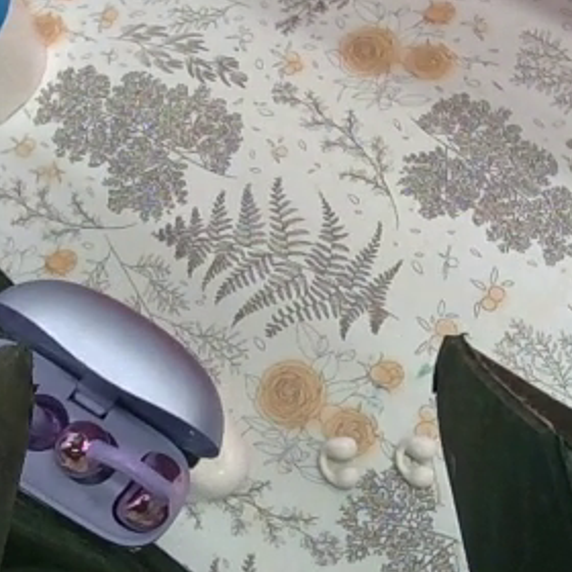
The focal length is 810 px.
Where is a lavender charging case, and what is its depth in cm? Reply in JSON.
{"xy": [129, 407], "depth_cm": 18.0}
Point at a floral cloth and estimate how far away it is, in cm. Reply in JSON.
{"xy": [344, 129], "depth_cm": 52.5}
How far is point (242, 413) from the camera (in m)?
0.472
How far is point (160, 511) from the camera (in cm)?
18.3
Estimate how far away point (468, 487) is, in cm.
13.0
